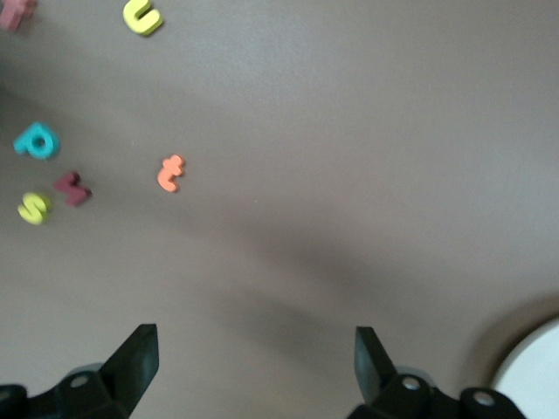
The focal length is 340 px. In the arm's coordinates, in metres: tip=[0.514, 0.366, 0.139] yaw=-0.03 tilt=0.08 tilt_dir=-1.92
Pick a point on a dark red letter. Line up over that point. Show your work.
Dark red letter: at (72, 188)
Where the gripper would land: (272, 246)
Error right in the picture ≈ -0.173 m
Error up in the picture ≈ 0.056 m
Picture right, in the arm's axes = (cos(yaw), sin(yaw)) = (cos(-0.03), sin(-0.03)) = (1.000, -0.030)
Picture up, in the arm's axes = (-sin(yaw), cos(yaw)) = (0.030, 1.000)
Move = error right × picture right + error up × picture up = -0.173 × (1.000, -0.030) + 0.056 × (0.030, 1.000) = (-0.171, 0.061) m
Goal = tip + move = (0.514, 0.366) + (-0.171, 0.061) = (0.343, 0.427) m
Distance to move = √((-0.171)² + 0.061²) = 0.182 m
Lined up before the move (within 0.02 m)? 0.182 ≥ 0.02, so no
